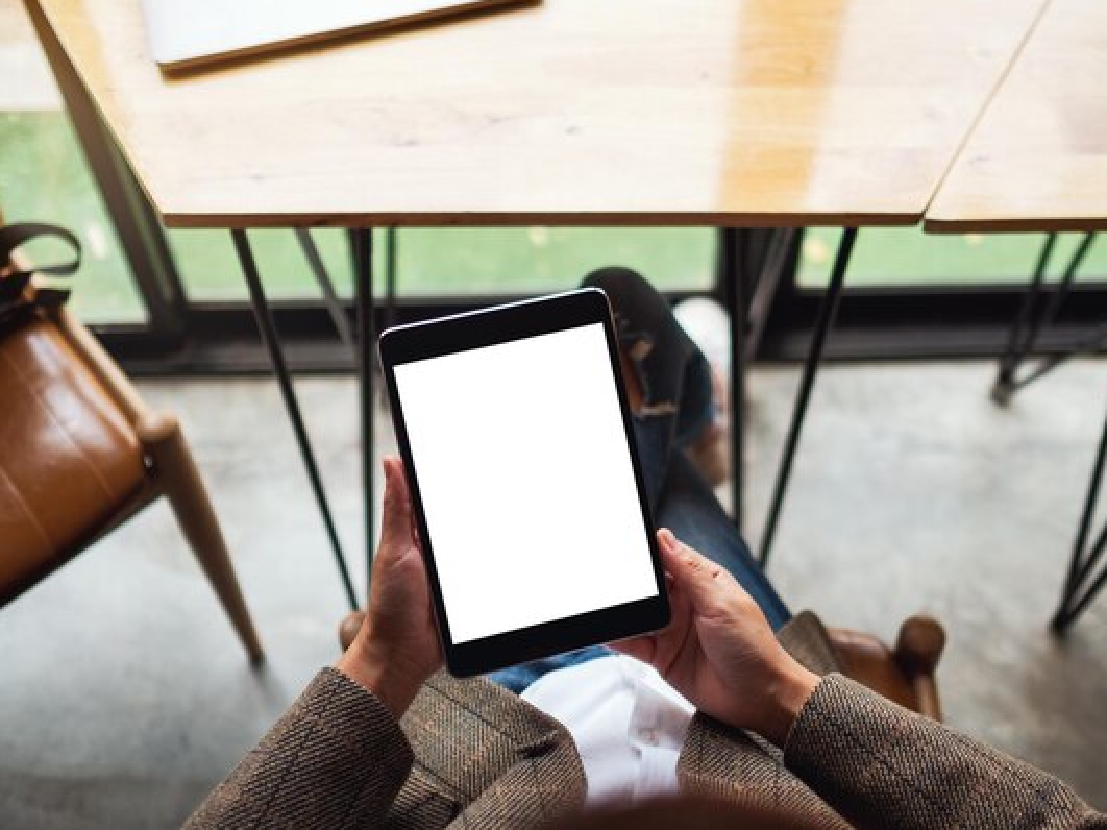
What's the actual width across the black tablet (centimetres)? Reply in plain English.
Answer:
The real-world width of the black tablet is close to 12.8 cm.
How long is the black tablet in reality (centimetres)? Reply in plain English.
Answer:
The overall length of the black tablet works out to 19.5 cm.
